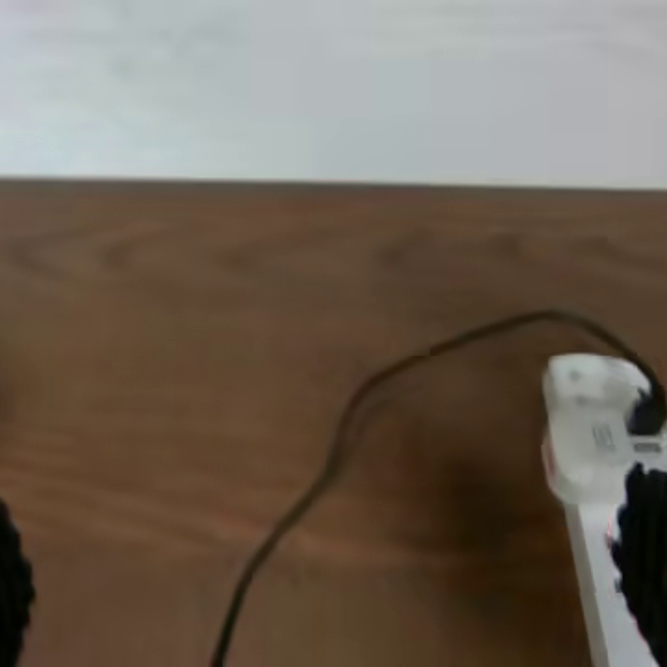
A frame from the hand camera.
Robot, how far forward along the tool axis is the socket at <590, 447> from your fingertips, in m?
0.192 m.
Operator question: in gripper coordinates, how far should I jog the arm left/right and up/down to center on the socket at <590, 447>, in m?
Right: 0.150 m, then down: 0.117 m.
